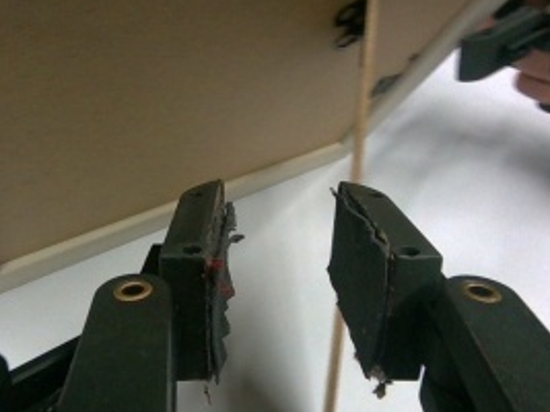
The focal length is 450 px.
camera to the point at (134,202) distance pls -> 20.1 cm
Let me know the depth of the point at (192,23). -> 12.0 cm
What's the spatial distance between the point at (295,155) and the point at (192,23)? -> 15.7 cm
How much further from the lens than the point at (429,277) is the point at (511,9)? -> 19.1 cm
Tell me how far it is between the point at (307,283) and the point at (134,202). -> 9.9 cm
How far is the point at (132,324) located from the point at (511,9)? -> 29.2 cm
Between the point at (132,324) and the point at (295,155), which is nearer the lens? -> the point at (132,324)
